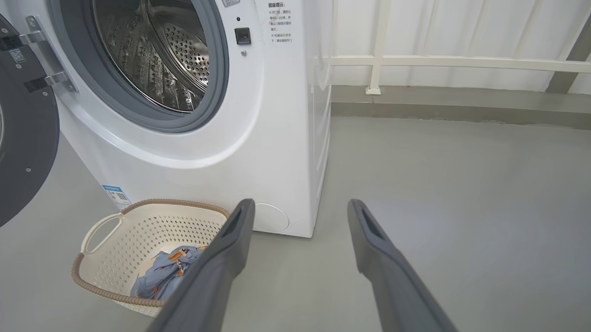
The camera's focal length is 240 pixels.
Input: Is distance camera to pixel <129, 232> smaller than 100 centimetres? Write 1 for yes and 0 for no.
Output: 1
Input: Is distance camera to pixel <300, 68> smaller than 40 centimetres? Write 1 for yes and 0 for no.
Output: 1
Input: Is distance camera to pixel <231, 323> smaller than 20 centimetres? Write 1 for yes and 0 for no.
Output: 0
Input: Is distance camera to pixel <533, 49> smaller than 180 centimetres? Write 1 for yes and 0 for no.
Output: 1
Input: Is distance camera to pixel <443, 254> smaller than 70 centimetres? Write 1 for yes and 0 for no.
Output: 1
Input: Is distance camera to pixel <492, 220> smaller than 30 centimetres? Write 1 for yes and 0 for no.
Output: 0
